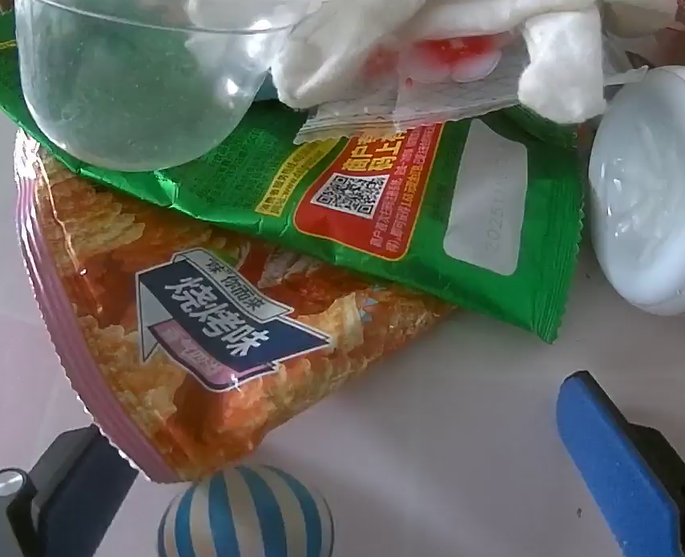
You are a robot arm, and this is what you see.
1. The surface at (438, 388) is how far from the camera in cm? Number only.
17.5
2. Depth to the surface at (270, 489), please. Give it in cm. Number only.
15.6
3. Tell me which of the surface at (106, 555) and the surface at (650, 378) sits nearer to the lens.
surface at (106, 555)
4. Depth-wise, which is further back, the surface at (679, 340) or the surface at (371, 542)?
surface at (679, 340)
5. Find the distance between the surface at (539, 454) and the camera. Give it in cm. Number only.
15.9
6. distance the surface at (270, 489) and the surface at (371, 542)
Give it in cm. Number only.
3.8
